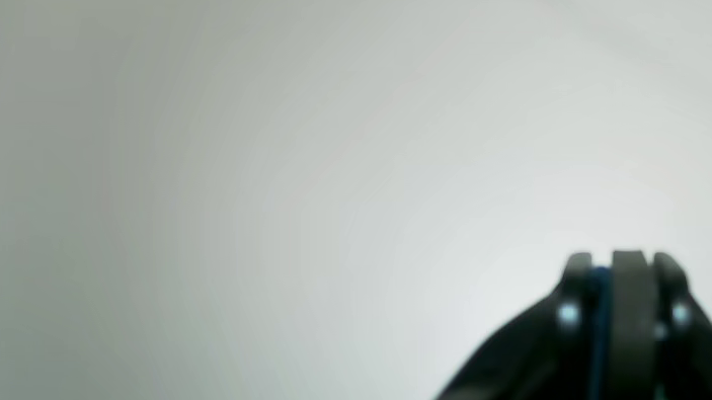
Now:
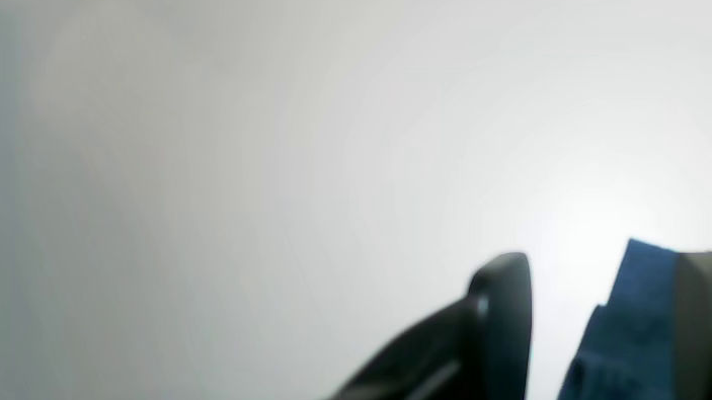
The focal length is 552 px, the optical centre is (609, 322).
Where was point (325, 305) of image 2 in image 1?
out of view
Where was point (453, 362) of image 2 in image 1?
on the gripper
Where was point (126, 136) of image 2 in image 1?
out of view
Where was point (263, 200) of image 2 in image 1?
out of view
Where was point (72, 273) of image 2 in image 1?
out of view
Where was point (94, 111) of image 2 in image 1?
out of view
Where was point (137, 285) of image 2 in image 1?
out of view
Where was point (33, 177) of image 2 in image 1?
out of view
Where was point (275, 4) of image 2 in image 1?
out of view
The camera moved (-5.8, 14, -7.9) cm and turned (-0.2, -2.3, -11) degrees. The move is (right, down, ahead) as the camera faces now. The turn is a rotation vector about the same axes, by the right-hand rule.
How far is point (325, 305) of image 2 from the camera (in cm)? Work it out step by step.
In image 1: out of view, so can't triangulate
Depth by eye ≈ 18.2 cm
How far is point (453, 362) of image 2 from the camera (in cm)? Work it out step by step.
In image 1: it moves with the camera, so can't triangulate
Depth by eye ≈ 8.7 cm
